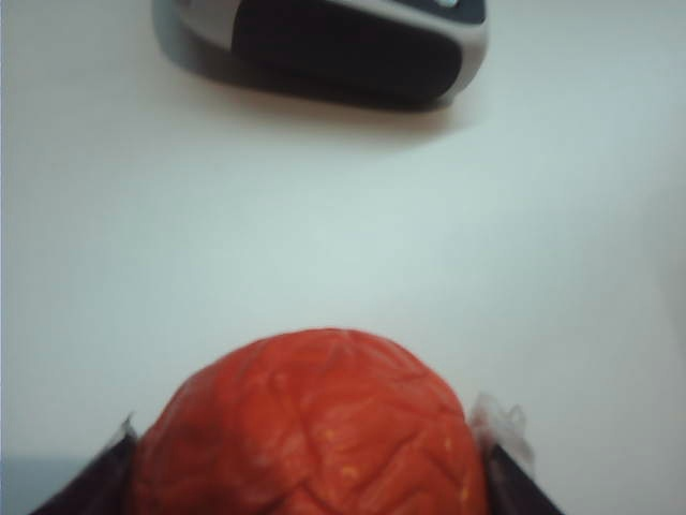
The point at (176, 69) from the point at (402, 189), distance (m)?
Around 0.119 metres, point to point.
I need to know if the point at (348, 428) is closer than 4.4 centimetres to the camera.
No
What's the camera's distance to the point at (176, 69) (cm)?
It's about 22.7 centimetres away.
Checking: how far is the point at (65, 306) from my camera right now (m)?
It's about 0.164 metres away.
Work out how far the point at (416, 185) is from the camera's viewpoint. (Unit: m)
Maybe 0.220 metres.
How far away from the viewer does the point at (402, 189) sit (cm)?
21.7 centimetres.
